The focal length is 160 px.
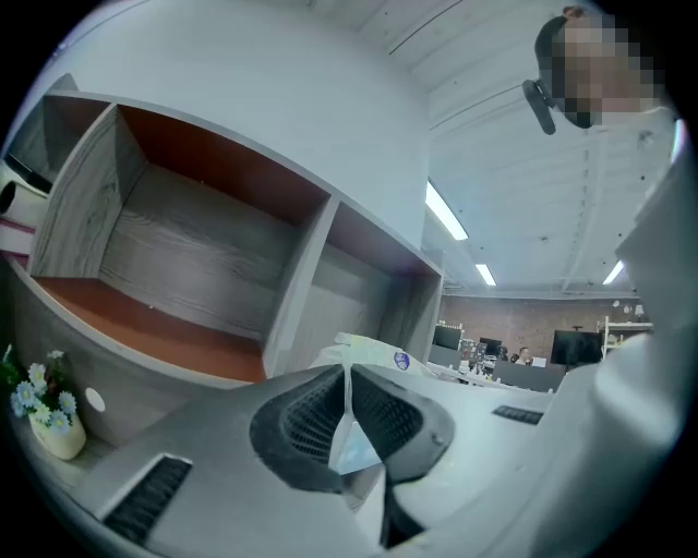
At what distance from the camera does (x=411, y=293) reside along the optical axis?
1.128 ft

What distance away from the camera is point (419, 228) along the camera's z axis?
1.652ft

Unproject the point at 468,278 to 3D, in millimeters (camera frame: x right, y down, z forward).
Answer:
(3043, 23, 3716)

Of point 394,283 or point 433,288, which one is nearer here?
point 433,288

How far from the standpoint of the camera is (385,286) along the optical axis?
39.2 cm

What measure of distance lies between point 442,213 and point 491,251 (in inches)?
70.69

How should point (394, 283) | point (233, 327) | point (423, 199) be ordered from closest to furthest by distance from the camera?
point (233, 327), point (394, 283), point (423, 199)

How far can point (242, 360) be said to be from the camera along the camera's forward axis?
0.492 ft

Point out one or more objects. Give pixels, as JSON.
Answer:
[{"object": "thin wrapper", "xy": [350, 431]}, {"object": "pack", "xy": [371, 352]}]

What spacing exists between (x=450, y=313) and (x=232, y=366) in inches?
203.48

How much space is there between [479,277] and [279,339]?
15.399 feet

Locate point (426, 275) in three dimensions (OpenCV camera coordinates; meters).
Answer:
(0.157, -0.005, 0.319)

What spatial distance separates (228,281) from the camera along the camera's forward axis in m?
0.214

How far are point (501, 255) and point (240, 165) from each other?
378.6 cm

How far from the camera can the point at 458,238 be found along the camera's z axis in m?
1.952

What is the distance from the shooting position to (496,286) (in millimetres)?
3366

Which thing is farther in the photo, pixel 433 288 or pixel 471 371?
pixel 471 371

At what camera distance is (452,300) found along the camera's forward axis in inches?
170.89
